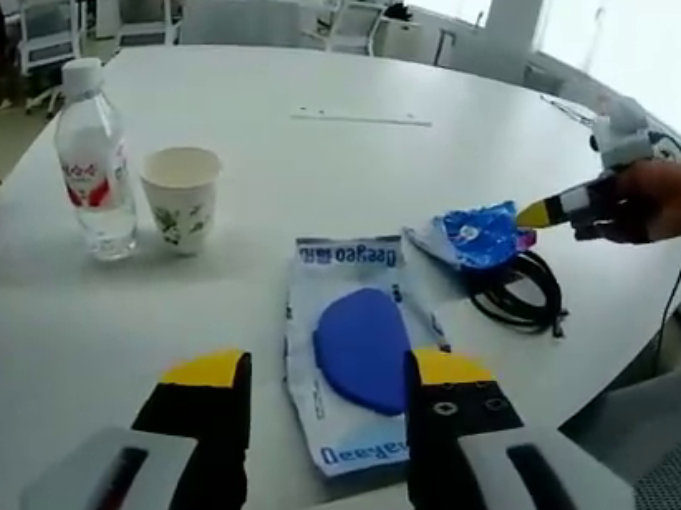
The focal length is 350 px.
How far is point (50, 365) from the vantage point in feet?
0.615

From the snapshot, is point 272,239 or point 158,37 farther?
point 158,37

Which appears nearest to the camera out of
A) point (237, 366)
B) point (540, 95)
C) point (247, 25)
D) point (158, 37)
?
point (237, 366)

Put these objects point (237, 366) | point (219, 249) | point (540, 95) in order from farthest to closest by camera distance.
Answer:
1. point (540, 95)
2. point (219, 249)
3. point (237, 366)

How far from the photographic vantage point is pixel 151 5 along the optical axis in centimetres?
183.4

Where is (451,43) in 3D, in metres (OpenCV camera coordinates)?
(1.146, -2.066, 2.922)

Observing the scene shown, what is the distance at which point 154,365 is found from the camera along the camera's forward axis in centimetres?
22.0

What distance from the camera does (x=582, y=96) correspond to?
6.981 ft

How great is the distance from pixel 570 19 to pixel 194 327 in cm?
331.0

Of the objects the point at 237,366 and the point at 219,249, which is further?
the point at 219,249

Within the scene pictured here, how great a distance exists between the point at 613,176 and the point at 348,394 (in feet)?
1.038

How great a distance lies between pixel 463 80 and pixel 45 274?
1.333 m

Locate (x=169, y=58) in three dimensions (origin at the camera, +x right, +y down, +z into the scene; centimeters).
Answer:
(-46.2, -51.2, 75.2)

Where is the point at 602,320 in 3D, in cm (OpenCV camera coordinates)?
(31.4, 9.3, 33.2)

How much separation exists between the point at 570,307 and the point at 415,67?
3.498ft

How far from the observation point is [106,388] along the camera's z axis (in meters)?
0.195

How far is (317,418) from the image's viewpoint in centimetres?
21.1

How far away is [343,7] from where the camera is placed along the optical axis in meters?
2.164

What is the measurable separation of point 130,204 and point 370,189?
28.7 centimetres

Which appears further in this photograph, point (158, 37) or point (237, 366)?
point (158, 37)

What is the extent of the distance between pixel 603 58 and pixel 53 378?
3219mm

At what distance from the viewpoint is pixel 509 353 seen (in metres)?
0.287

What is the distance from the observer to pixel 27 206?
0.937 ft
